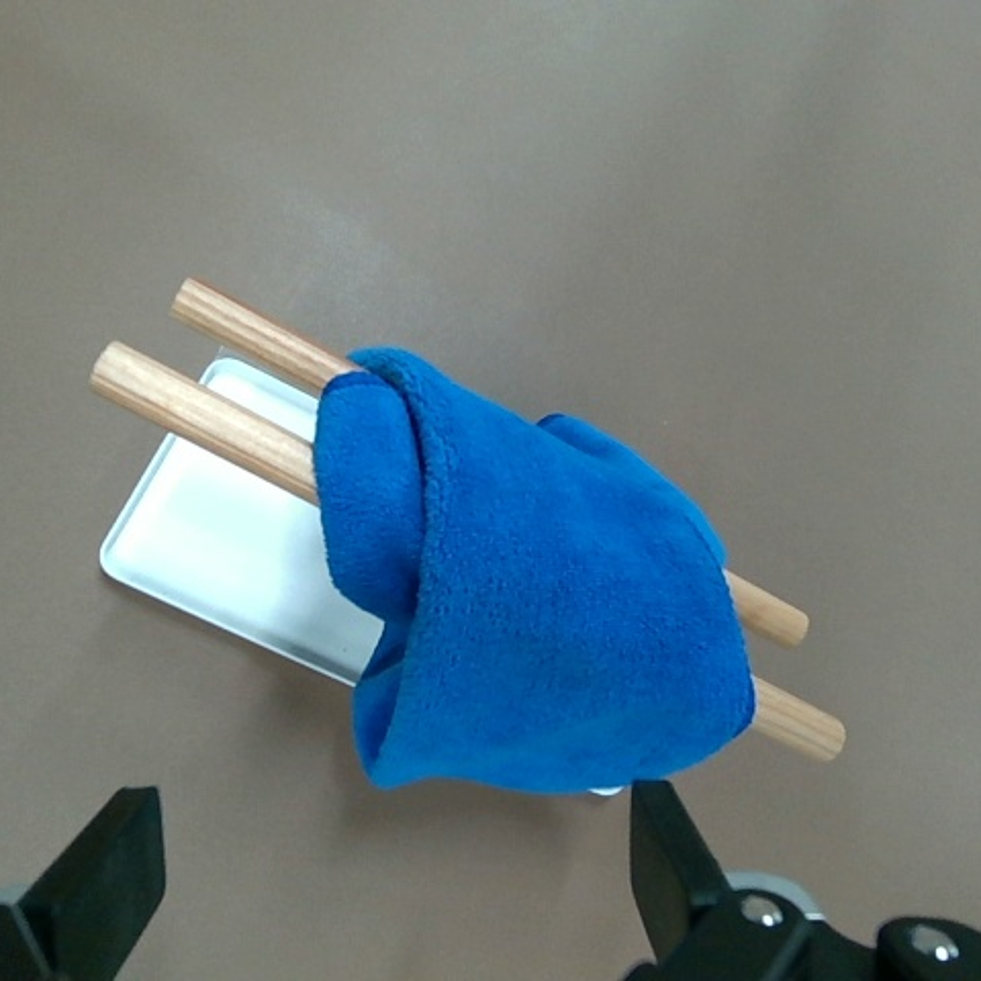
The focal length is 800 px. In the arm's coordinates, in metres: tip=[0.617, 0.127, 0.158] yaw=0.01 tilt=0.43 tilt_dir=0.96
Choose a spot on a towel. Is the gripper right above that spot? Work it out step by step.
Towel: pixel (558, 655)
Spot straight below the gripper: (320, 757)
Error right in the picture ≈ 0.049 m
Error up in the picture ≈ 0.032 m
Picture right, in the arm's axes = (cos(yaw), sin(yaw)) = (cos(0.01), sin(0.01)) = (1.000, 0.010)
Picture up, in the arm's axes = (-sin(yaw), cos(yaw)) = (-0.010, 1.000)
Move = error right × picture right + error up × picture up = 0.049 × (1.000, 0.010) + 0.032 × (-0.010, 1.000) = (0.049, 0.032) m
Target = tip + move = (0.617, 0.127) + (0.049, 0.032) = (0.666, 0.159) m
Length of the move = √(0.049² + 0.032²) = 0.059 m
Lined up (within 0.02 m)? 0.059 ≥ 0.02, so no
